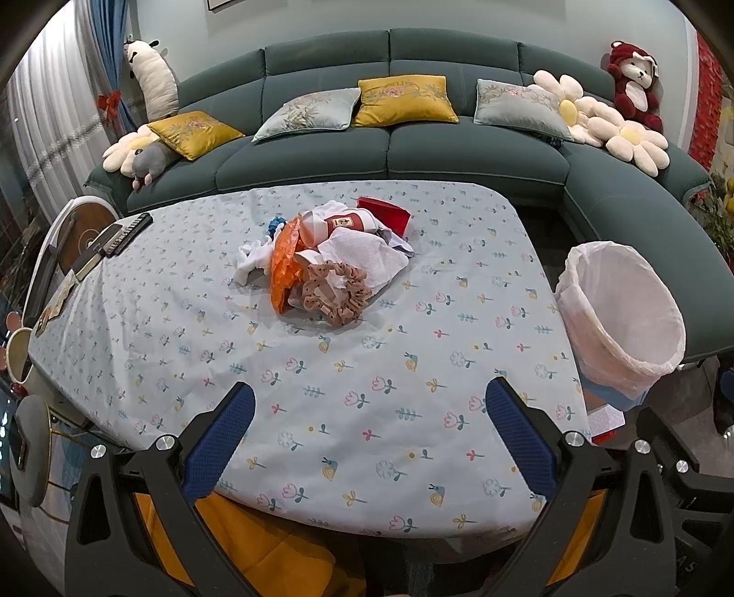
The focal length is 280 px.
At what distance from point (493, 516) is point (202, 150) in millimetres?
1577

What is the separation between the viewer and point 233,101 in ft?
4.002

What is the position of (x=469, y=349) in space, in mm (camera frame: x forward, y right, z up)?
(289, 109, -55)

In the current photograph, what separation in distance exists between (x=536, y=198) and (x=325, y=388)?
1.041 m

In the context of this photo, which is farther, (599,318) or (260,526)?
(599,318)

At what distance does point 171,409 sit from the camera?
25.8 centimetres

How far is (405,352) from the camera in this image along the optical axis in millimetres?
295

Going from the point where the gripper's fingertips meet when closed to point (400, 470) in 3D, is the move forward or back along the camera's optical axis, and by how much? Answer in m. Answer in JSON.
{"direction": "forward", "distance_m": 0.083}

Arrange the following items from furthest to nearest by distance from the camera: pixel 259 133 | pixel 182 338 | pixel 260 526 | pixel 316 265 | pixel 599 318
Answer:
pixel 259 133, pixel 599 318, pixel 182 338, pixel 316 265, pixel 260 526

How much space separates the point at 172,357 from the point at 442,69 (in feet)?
5.200

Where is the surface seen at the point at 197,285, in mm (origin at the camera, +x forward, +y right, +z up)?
(398, -277, 20)

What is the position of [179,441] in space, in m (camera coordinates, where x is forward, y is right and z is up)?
(0.064, -0.058, -0.044)

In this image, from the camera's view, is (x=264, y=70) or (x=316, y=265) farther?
(x=264, y=70)

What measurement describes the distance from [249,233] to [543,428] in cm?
51.9

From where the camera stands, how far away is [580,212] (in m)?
0.715

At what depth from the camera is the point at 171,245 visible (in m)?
0.495

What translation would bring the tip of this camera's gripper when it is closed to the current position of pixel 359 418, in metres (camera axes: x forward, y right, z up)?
(0.120, -0.007, -0.078)

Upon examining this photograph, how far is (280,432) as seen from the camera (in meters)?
0.244

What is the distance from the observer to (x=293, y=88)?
1.179m

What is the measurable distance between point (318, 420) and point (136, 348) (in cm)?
31.6

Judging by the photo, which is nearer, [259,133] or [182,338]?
[182,338]

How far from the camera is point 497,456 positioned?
0.209 metres

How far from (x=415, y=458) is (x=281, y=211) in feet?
1.580

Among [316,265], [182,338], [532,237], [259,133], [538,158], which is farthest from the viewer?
[532,237]

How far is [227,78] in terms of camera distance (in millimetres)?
1165

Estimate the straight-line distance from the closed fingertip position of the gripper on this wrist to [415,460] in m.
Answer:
0.146

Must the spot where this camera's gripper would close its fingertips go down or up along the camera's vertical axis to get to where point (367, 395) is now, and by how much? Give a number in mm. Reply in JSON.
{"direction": "down", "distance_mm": 60}
